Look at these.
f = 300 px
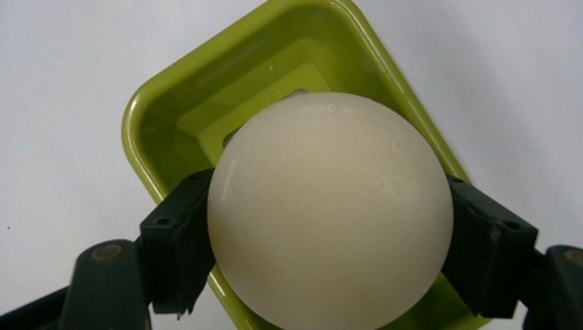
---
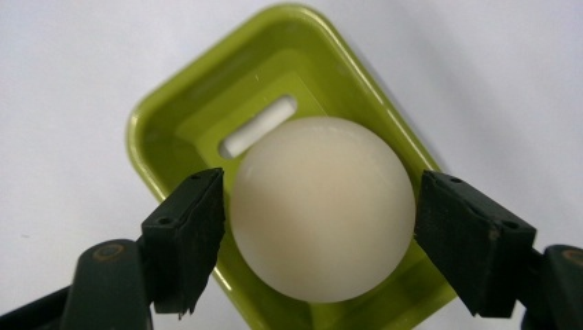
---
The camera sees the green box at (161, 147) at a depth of 12.1cm.
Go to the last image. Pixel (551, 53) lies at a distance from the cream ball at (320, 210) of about 13.8cm.
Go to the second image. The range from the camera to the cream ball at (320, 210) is 9.8cm.
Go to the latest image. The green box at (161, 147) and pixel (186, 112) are 1.8cm apart.
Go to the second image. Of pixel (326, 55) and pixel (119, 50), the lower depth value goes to pixel (326, 55).
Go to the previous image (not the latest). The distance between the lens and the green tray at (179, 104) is 11.0cm.
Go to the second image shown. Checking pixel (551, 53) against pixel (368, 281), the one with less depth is pixel (368, 281).
